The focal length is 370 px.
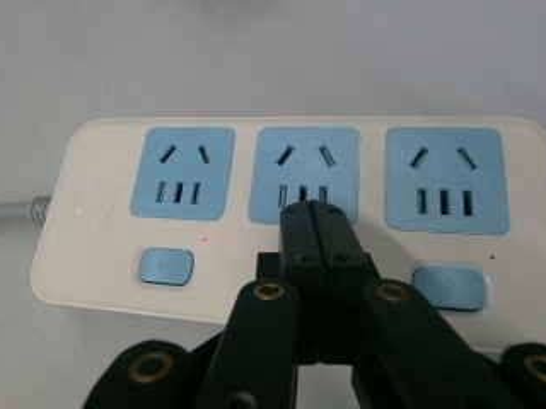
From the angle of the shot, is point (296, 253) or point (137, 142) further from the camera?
point (137, 142)

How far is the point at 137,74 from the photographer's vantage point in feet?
0.602

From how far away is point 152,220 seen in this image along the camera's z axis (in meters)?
0.123

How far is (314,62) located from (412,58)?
42mm

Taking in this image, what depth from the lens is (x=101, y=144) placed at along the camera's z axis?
0.446 ft

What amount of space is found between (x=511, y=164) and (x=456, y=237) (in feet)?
0.094

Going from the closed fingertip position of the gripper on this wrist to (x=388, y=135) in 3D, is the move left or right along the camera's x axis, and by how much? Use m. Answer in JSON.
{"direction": "right", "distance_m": 0.029}

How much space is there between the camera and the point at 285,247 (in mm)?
80

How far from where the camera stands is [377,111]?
15.4cm

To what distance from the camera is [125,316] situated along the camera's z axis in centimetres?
14.3

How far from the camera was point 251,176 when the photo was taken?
12.2 centimetres

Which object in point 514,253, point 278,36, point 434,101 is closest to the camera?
point 514,253

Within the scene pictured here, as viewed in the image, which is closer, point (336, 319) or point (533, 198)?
point (336, 319)

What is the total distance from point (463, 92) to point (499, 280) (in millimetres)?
84

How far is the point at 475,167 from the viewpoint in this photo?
11.2 cm

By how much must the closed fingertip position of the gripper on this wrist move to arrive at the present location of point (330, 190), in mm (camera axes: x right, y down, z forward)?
(10, -13, 3)

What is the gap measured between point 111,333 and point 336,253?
0.107 m

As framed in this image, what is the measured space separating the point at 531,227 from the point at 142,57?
18.1cm

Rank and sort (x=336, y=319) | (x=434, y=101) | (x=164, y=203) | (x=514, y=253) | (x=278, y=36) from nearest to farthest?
1. (x=336, y=319)
2. (x=514, y=253)
3. (x=164, y=203)
4. (x=434, y=101)
5. (x=278, y=36)

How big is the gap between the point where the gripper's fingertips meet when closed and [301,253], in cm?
3.5

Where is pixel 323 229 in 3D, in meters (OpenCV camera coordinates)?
(0.011, 0.006, 0.084)

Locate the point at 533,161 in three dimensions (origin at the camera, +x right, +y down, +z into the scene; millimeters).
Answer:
(77, -13, 110)

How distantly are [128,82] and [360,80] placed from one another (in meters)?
0.112

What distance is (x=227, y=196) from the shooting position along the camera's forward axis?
0.397 feet

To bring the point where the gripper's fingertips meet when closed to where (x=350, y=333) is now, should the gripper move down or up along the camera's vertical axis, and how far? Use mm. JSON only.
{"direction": "down", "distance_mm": 19}

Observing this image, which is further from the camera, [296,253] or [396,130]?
[396,130]

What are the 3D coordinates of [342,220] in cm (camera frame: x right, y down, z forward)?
(1.7, 0.4, 8.9)
